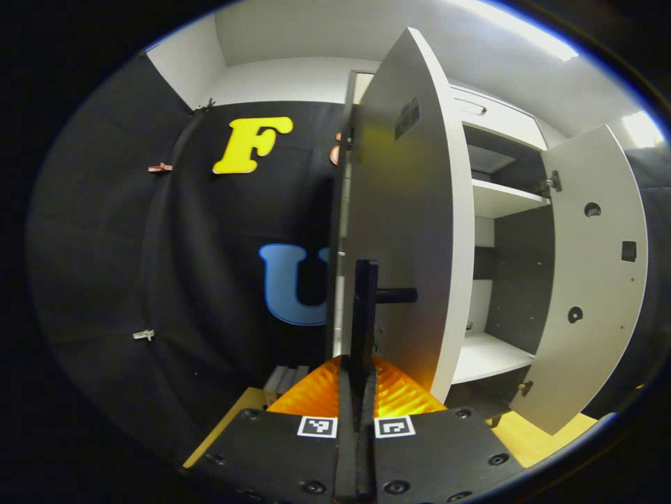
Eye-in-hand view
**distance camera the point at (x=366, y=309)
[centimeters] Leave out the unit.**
11.0

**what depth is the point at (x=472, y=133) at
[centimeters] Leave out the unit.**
36.0

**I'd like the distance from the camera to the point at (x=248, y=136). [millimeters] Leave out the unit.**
690

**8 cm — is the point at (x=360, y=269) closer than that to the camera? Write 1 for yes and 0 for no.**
0

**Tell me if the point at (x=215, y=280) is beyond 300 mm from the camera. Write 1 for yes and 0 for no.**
1

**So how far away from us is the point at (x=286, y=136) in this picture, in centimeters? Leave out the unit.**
70.4

